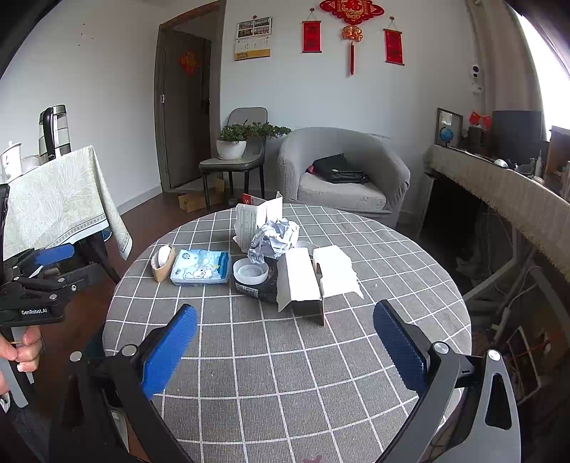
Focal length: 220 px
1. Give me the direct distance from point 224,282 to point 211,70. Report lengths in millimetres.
3107 millimetres.
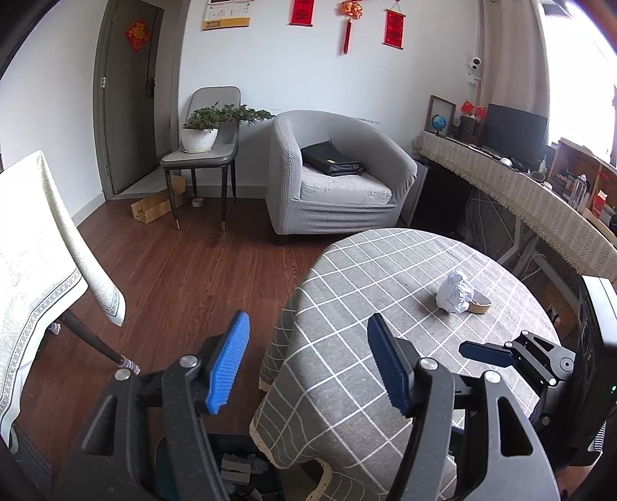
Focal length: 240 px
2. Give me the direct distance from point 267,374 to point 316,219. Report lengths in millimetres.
780 millimetres.
